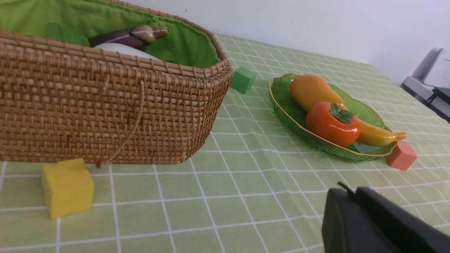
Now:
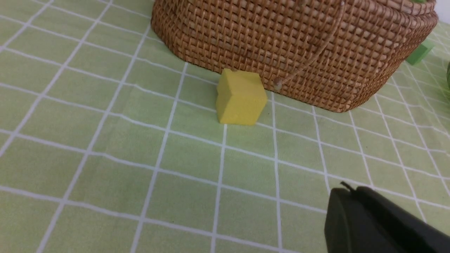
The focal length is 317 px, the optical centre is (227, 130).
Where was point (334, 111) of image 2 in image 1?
[175, 163]
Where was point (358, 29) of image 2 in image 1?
[164, 99]
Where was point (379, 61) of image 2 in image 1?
[194, 117]
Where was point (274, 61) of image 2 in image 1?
[99, 139]
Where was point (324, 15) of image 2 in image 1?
[130, 94]
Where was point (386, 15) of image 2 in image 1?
[183, 83]
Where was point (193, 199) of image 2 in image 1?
out of view
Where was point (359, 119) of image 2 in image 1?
[199, 163]
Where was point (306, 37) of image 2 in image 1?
[121, 114]
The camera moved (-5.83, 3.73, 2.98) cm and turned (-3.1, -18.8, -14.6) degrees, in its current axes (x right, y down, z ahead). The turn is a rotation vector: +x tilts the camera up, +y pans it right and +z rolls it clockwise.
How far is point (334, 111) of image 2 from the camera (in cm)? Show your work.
In image 1: (175, 163)
Lens distortion: small
Corrected for the turn = (175, 163) rotated by (3.1, 18.8, 14.6) degrees = (274, 145)
Disparity in x = 274 - 334 = -60 px
Pixels from centre = 274 - 227 = 47 px
Depth = (focal length * move right - pixels from centre * move ahead) / disparity = (317 * (-5.83) - 47 * 2.98) / (-60) = (-1848.11 - 140.06) / (-60) = -1988.17 / (-60) = 33.1 cm
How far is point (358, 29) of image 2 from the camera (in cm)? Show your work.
In image 1: (164, 99)
Lens distortion: small
Corrected for the turn = (164, 99) rotated by (3.1, 18.8, 14.6) degrees = (280, 80)
Disparity in x = 280 - 358 = -78 px
Pixels from centre = 280 - 227 = 53 px
Depth = (focal length * move right - pixels from centre * move ahead) / disparity = (317 * (-5.83) - 53 * 2.98) / (-78) = (-1848.11 - 157.94) / (-78) = -2006.05 / (-78) = 25.7 cm
